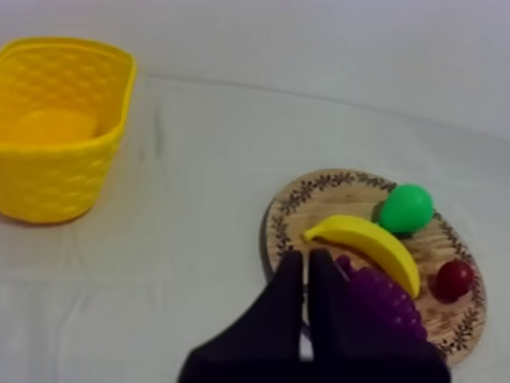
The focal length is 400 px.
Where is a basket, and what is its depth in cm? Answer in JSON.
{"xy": [44, 127], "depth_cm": 44.6}
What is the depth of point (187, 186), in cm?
49.7
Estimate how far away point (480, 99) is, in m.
0.902
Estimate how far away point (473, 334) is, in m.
0.447
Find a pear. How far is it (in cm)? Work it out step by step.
Position in the image: (407, 207)
Endpoints: (387, 198), (428, 223)
Size in the image = sqrt((428 - 387)^2 + (223 - 198)^2) = 48 px
Actual size: about 6.8 cm
Distance = focal length * actual size / size in the image = 400 * 6.8 / 48 = 56.7 cm
